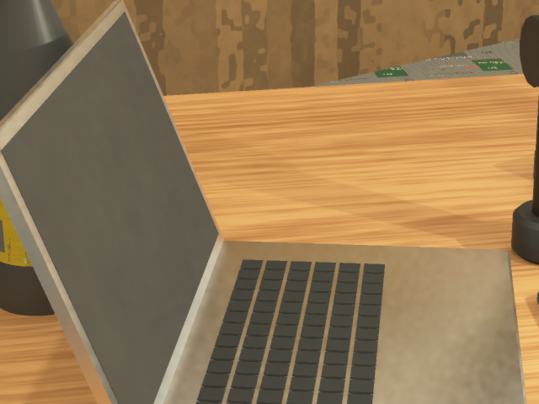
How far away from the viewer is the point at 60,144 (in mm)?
863

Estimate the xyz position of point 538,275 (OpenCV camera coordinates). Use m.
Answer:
(0.210, 0.057, 1.103)

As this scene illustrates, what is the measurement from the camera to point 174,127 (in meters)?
1.113

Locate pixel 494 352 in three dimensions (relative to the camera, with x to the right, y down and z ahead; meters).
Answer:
(0.152, 0.102, 0.957)

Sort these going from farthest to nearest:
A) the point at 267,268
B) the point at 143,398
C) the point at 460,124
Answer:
the point at 460,124 > the point at 267,268 > the point at 143,398

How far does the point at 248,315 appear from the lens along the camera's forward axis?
1.016 meters

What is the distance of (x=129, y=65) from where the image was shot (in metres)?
1.048

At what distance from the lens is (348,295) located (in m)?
1.043

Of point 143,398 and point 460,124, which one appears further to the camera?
point 460,124

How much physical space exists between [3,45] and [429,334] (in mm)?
358

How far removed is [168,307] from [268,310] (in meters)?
0.091

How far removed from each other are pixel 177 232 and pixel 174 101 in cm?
53.6

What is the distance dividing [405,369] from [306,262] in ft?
0.615

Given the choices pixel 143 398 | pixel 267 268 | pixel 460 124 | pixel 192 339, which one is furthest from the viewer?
pixel 460 124

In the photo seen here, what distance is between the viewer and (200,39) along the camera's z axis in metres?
3.523

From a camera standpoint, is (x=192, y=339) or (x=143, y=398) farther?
(x=192, y=339)

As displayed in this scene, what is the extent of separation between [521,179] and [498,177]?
0.072 ft

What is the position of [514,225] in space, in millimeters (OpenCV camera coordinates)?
(196, 19, 1134)

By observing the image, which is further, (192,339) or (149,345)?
(192,339)

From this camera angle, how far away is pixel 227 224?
3.975 ft

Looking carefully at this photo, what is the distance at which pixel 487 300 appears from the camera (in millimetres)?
1033

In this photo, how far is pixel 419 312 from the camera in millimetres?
1016

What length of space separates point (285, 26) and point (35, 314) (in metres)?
2.691
